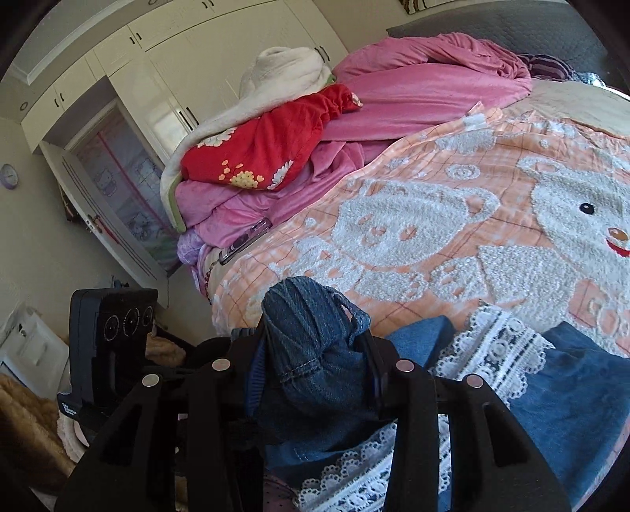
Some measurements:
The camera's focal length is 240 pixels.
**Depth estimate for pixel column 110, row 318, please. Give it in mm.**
112 millimetres

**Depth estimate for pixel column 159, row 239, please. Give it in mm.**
2515 millimetres

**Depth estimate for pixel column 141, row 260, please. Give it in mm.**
2043 millimetres

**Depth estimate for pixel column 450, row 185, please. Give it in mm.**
322 millimetres

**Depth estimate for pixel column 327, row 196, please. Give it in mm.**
500 millimetres

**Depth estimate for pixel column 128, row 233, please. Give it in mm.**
2141 millimetres

